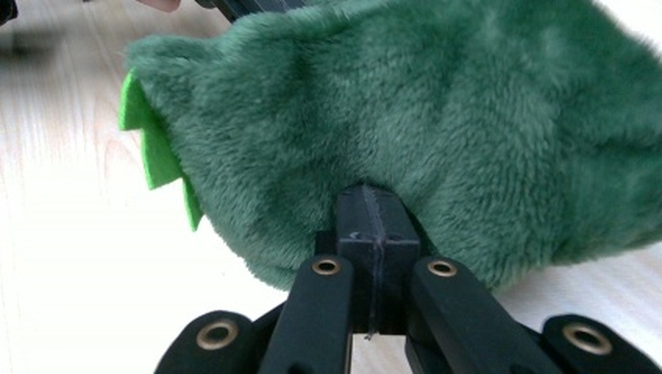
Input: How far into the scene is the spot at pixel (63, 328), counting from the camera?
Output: 137 mm
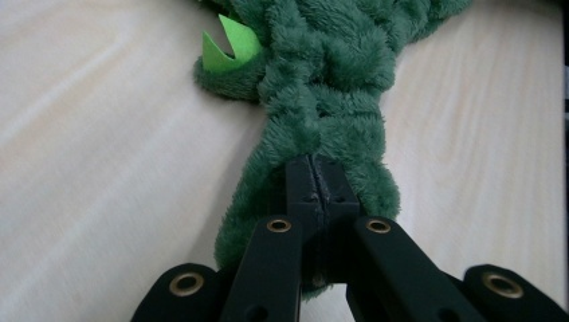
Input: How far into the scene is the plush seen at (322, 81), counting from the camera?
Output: 111 mm
